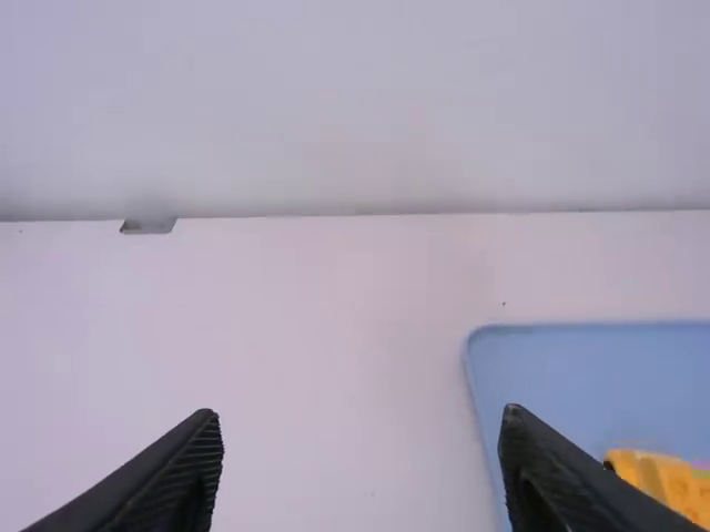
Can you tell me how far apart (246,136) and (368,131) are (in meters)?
0.14

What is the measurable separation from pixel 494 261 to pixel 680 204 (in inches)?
12.19

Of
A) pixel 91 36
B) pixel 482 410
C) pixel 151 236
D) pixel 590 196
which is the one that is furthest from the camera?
pixel 590 196

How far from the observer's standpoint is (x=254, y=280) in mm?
471

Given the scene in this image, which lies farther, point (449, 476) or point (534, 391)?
point (534, 391)

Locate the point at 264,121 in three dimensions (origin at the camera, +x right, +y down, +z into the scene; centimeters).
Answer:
(-10.6, -17.4, 50.3)

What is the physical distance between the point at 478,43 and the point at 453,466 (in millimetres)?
410

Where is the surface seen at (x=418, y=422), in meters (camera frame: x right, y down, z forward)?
(0.050, 0.121, 0.348)

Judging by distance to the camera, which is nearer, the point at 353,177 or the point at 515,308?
the point at 515,308

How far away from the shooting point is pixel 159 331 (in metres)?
0.42

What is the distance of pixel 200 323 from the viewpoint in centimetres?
42.5

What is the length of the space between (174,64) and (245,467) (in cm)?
40.7

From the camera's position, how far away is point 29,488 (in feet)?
1.01

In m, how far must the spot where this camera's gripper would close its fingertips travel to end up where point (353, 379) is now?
0.29

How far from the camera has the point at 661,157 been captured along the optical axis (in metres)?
0.54

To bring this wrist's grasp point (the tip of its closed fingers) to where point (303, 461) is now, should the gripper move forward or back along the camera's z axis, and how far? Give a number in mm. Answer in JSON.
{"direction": "forward", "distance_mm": 230}

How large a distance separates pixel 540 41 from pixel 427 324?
0.32 meters

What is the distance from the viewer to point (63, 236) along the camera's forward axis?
528mm

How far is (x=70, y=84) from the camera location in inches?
18.55

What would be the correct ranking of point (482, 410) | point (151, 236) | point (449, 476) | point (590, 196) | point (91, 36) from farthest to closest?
point (590, 196), point (151, 236), point (91, 36), point (482, 410), point (449, 476)

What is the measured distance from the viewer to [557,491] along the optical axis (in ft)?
0.23

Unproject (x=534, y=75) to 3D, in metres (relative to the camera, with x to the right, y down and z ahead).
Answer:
(0.195, -0.215, 0.474)

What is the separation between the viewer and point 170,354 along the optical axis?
39.8cm

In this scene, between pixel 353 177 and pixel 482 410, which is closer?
pixel 482 410

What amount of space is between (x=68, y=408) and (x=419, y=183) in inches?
17.38

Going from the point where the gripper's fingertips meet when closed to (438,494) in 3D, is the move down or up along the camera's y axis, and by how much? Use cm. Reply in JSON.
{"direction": "down", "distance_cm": 12.4}

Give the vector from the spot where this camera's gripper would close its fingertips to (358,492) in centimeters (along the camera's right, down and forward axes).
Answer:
(0.1, 12.3, 21.3)
